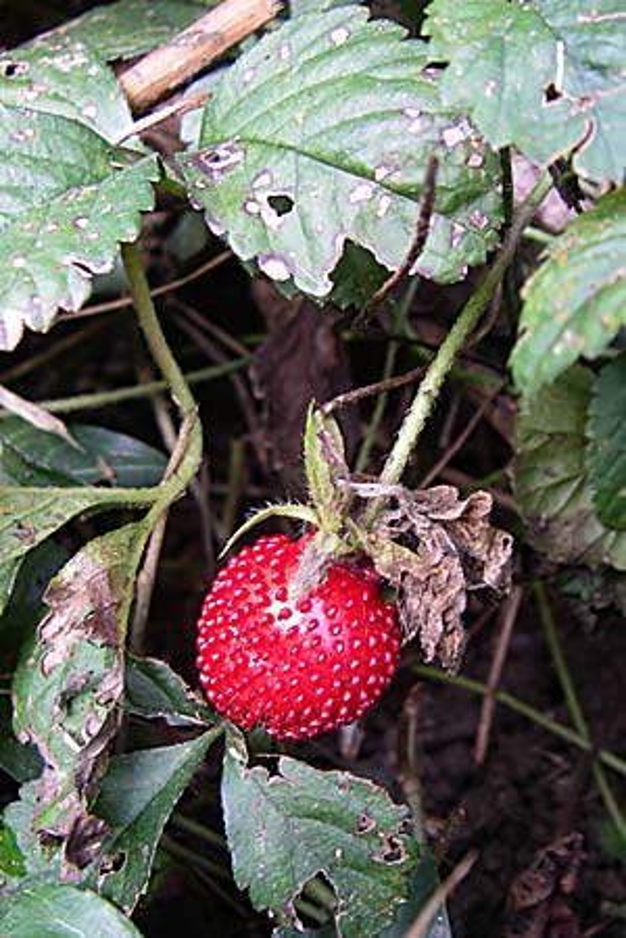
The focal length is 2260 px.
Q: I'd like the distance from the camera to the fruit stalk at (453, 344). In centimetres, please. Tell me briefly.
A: The distance between the lens and the fruit stalk at (453, 344) is 13.8 cm.
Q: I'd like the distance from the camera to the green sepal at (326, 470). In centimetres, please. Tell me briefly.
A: The distance between the lens and the green sepal at (326, 470) is 13.0 cm.
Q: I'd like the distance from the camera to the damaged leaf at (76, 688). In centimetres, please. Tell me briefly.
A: The distance between the lens and the damaged leaf at (76, 688) is 13.8 cm.
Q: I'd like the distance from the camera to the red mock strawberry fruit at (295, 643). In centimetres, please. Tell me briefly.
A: The distance between the lens and the red mock strawberry fruit at (295, 643) is 13.3 cm.
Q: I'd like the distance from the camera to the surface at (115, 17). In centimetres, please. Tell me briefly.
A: The distance between the lens and the surface at (115, 17) is 16.7 cm.
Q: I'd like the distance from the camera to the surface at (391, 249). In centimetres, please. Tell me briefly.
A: The distance between the lens and the surface at (391, 249) is 13.8 cm.
